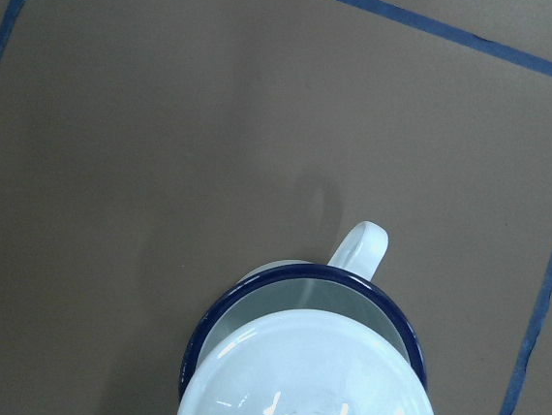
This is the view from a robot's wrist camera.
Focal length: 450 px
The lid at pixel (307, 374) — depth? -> 6.4 in
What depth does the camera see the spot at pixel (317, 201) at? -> 11.8 in
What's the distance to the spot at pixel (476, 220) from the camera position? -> 11.9 in
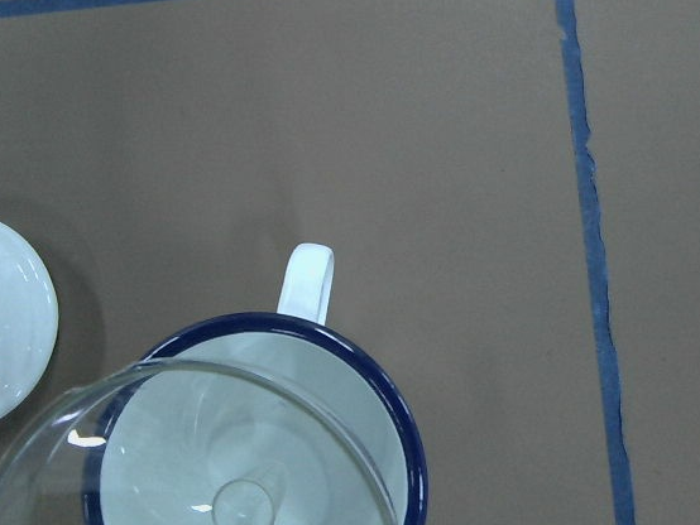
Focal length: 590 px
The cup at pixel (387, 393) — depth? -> 7.6 in
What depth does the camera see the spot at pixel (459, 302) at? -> 11.2 in
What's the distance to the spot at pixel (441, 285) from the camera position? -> 11.3 in
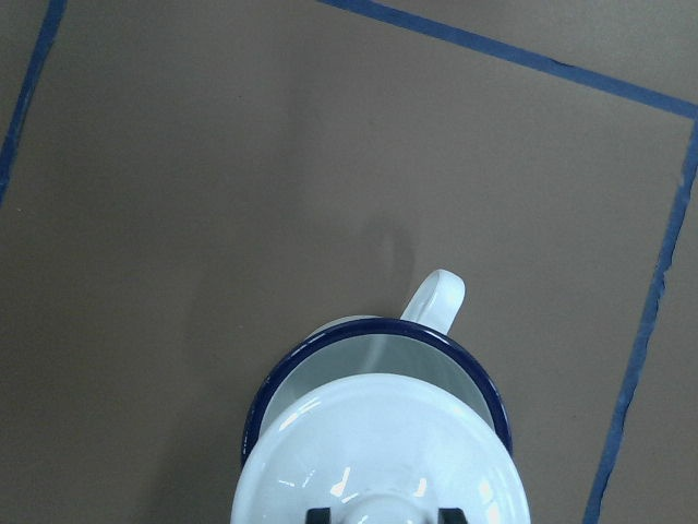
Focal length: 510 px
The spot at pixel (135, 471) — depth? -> 11.7 in
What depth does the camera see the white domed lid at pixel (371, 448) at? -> 6.6 in
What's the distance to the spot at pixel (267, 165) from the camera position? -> 11.9 in
